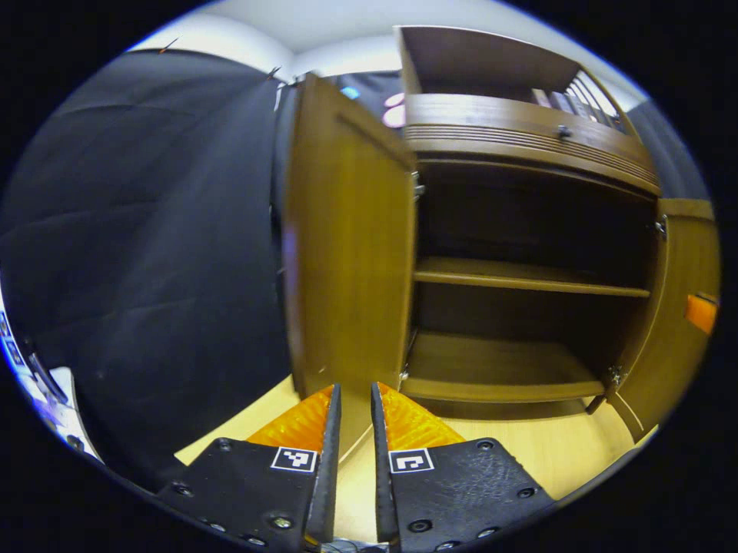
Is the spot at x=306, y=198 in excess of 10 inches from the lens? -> No
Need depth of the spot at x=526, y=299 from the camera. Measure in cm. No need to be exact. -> Roughly 60 centimeters
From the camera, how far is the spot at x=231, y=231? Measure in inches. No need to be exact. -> Roughly 27 inches
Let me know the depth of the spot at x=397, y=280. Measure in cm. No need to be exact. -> Roughly 32 centimeters
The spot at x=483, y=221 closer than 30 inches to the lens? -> Yes
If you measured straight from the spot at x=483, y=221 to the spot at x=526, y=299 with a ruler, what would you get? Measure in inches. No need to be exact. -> Roughly 11 inches
